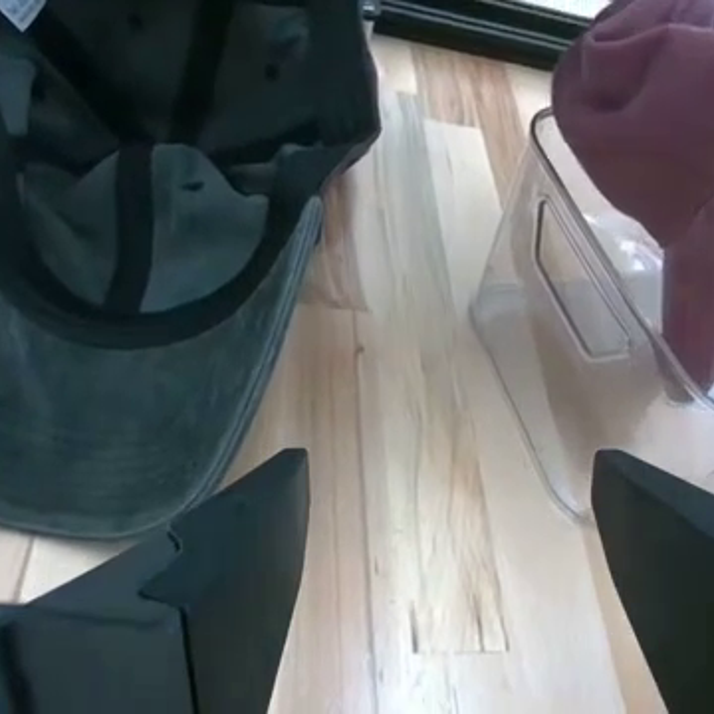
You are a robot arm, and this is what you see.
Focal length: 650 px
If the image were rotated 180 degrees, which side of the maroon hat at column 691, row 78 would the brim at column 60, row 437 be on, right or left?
Right
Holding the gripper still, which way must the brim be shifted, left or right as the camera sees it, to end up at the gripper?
Right
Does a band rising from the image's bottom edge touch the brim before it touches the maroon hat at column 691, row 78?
Yes
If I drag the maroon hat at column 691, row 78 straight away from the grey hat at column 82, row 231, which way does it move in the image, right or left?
Right
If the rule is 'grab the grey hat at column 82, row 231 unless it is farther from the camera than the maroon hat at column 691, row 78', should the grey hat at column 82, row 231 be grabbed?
No
